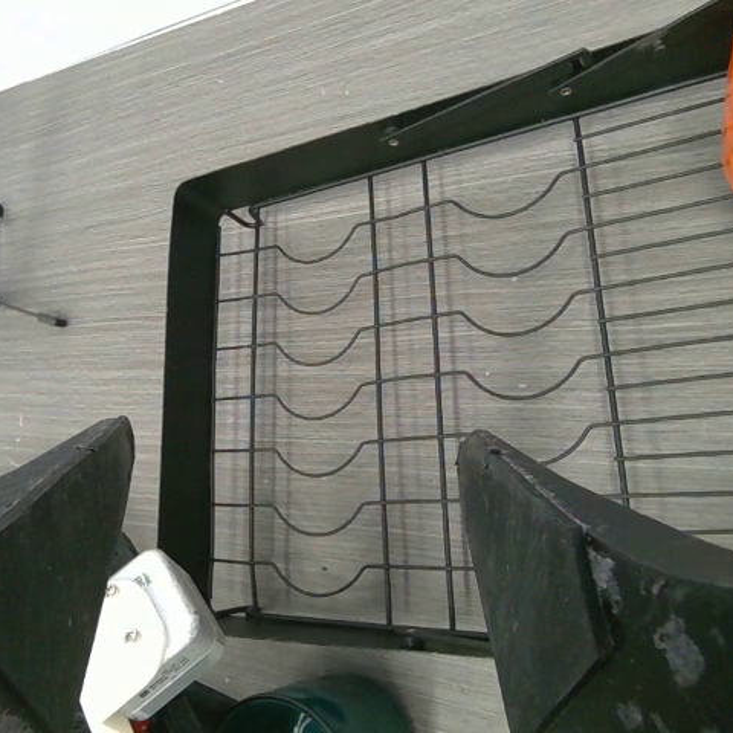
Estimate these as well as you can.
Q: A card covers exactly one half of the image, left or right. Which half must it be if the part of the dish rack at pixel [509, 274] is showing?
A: left
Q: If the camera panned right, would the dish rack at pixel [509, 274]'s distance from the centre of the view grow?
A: no
